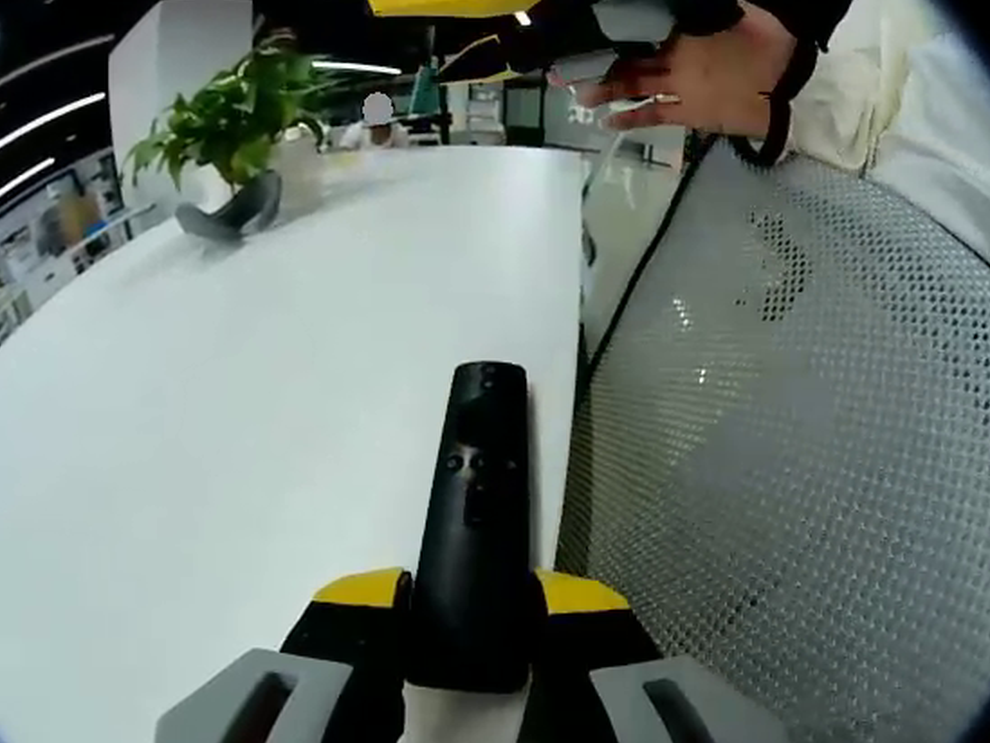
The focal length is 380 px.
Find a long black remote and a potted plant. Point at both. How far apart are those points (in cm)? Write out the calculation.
Long black remote: pixel (473, 610), depth ≈ 9.5 cm
Potted plant: pixel (235, 119), depth ≈ 38.2 cm
Difference across the image ≈ 57.0 cm
Depth difference = 38.2 - 9.5 = 28.7 cm
Straight-line distance = √(difference across the image² + depth difference²) = √(57.0² + 28.7²) = 63.8 cm
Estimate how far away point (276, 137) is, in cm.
44.1
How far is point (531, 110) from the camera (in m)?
4.65
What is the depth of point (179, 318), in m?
0.28
